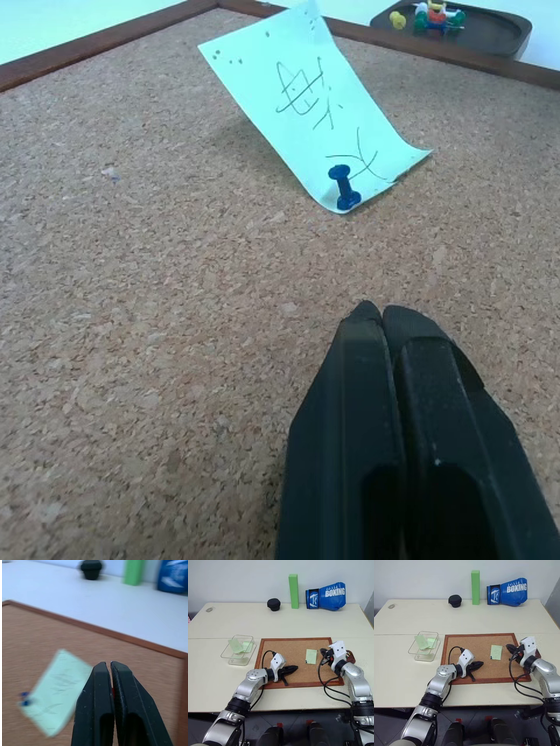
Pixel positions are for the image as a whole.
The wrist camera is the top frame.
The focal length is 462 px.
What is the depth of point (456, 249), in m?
0.133
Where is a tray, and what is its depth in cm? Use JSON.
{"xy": [485, 28], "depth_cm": 27.8}
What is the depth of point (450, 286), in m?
0.123
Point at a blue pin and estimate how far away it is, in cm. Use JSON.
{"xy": [343, 188], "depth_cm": 13.7}
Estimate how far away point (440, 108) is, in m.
0.194
